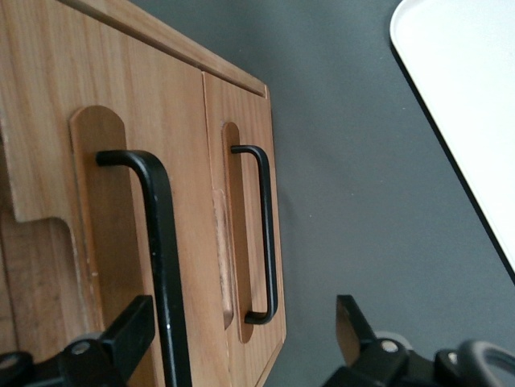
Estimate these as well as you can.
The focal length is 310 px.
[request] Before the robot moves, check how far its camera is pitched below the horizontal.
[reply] ~68 deg
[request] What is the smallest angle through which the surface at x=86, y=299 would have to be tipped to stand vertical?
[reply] ~23 deg
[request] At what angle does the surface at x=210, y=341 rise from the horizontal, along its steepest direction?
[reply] ~90 deg
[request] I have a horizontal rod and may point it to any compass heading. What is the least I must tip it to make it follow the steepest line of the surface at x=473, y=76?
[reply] ~0 deg
